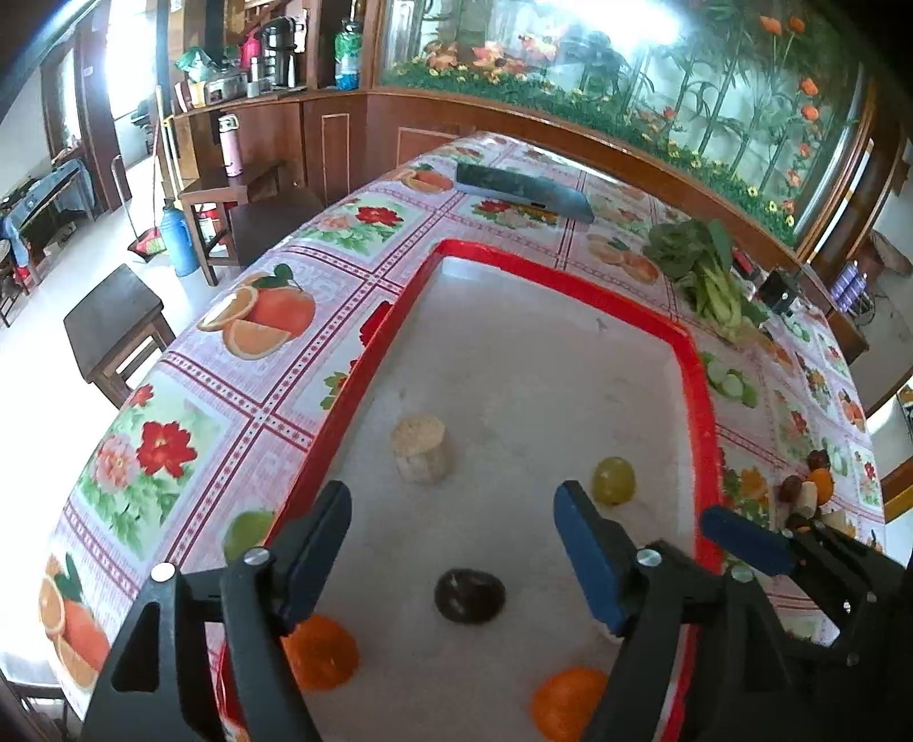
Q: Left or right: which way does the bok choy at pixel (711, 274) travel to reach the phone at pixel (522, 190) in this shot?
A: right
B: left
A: B
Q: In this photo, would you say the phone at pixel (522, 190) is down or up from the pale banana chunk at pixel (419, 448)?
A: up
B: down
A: A
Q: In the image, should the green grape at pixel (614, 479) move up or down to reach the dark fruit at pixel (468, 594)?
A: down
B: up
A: A
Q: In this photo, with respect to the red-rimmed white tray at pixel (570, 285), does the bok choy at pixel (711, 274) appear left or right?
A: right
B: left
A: A
